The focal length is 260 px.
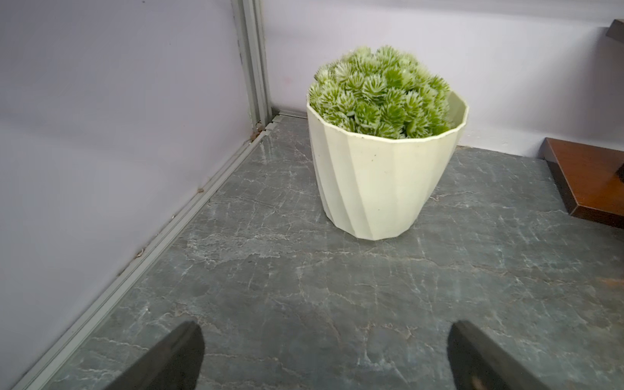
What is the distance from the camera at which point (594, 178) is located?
0.304m

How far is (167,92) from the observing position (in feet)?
0.992

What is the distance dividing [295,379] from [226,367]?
50 millimetres

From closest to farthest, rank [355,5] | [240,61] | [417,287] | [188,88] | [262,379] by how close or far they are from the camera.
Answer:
[262,379] < [417,287] < [188,88] < [355,5] < [240,61]

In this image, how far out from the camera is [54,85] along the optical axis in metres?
0.208

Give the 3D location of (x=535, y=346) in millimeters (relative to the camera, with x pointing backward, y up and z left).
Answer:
(-193, -107, -170)

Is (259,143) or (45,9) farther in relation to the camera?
(259,143)

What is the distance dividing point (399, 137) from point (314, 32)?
0.953 feet

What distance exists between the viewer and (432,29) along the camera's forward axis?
0.343 m

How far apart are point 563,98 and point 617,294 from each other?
0.822 ft

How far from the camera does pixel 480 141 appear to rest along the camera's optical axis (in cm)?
40.2

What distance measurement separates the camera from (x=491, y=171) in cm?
34.1

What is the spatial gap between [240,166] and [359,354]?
25.9 cm

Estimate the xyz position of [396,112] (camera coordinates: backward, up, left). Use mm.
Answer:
(-179, 54, -60)

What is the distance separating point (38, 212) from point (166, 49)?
191 millimetres

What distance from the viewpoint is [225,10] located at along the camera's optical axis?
365 mm

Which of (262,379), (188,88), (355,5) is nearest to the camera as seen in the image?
(262,379)

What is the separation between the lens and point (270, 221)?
0.944 feet

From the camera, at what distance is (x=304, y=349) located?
198 millimetres

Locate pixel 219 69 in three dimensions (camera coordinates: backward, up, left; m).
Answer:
(-0.376, 0.171, 0.133)

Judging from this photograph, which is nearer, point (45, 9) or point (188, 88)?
point (45, 9)

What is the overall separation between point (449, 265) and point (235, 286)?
0.199 m

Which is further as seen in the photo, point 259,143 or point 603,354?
point 259,143
